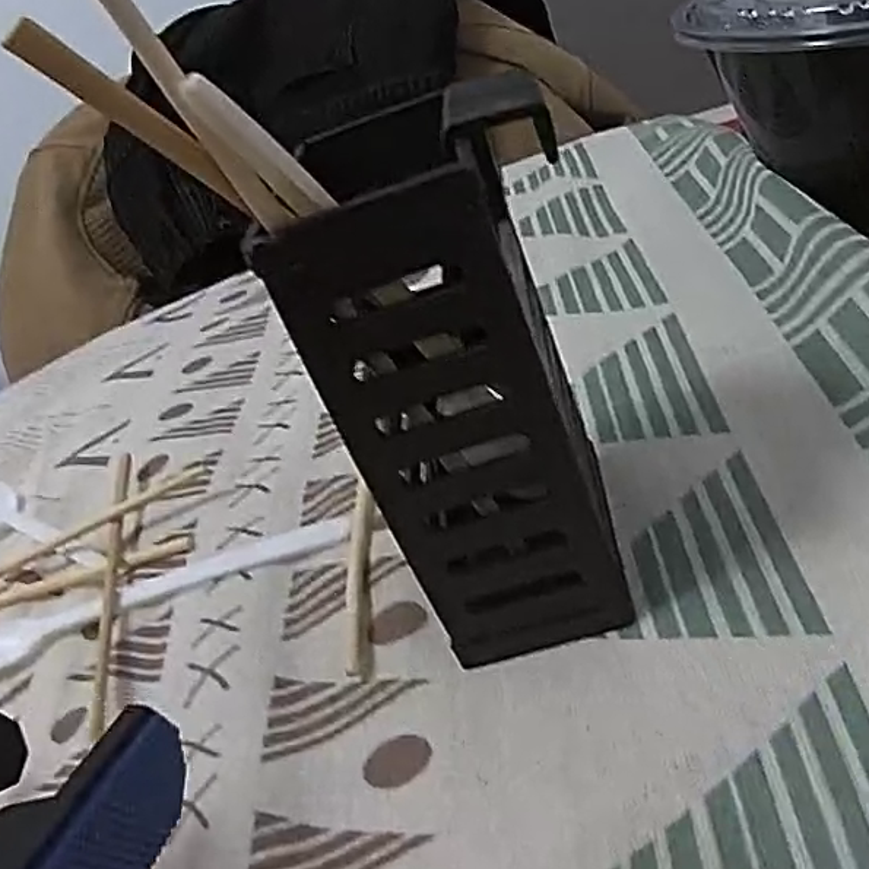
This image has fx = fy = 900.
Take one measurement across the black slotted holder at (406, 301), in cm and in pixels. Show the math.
Actual size ≈ 14.1 cm
Edges: (376, 115), (528, 652)
Size in the image = √((528 - 376)² + (652 - 115)²) = 558 px
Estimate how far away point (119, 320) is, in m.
0.613
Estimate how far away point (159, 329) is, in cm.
53.4
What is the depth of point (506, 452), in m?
0.194
